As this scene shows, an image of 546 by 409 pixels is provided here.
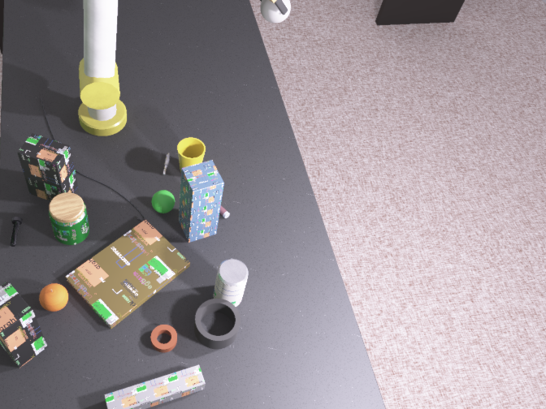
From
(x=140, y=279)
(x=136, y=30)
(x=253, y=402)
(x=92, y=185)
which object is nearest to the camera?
(x=253, y=402)

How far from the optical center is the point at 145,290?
1.299m

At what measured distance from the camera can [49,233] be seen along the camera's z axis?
1364 millimetres

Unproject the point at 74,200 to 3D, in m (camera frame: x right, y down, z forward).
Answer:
(-0.446, -0.008, 1.299)

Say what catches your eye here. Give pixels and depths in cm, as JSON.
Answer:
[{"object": "book", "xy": [127, 273], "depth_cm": 131.7}, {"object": "jar", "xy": [69, 218], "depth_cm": 127.1}, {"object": "box", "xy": [157, 390], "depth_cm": 116.2}]

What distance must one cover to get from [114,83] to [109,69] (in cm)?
3.9

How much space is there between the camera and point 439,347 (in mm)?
2386

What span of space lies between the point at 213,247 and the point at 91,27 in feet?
1.900

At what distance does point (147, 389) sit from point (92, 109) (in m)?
0.744

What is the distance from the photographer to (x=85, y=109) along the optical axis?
155.3 centimetres

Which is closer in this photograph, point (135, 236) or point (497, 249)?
point (135, 236)

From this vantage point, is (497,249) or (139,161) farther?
(497,249)

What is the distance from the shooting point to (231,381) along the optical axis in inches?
48.65

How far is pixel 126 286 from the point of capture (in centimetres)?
129.7

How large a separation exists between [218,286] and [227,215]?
243 millimetres

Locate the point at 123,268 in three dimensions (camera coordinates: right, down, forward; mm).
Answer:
(-339, 145, 1322)

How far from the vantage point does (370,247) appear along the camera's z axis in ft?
8.560

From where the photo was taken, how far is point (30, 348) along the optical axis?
3.793 feet
